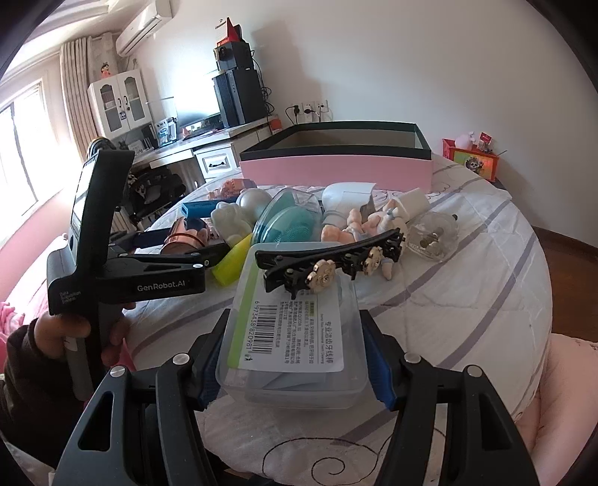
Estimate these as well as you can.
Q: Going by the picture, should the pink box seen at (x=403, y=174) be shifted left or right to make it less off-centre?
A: left
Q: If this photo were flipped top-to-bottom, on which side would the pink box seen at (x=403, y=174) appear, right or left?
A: right
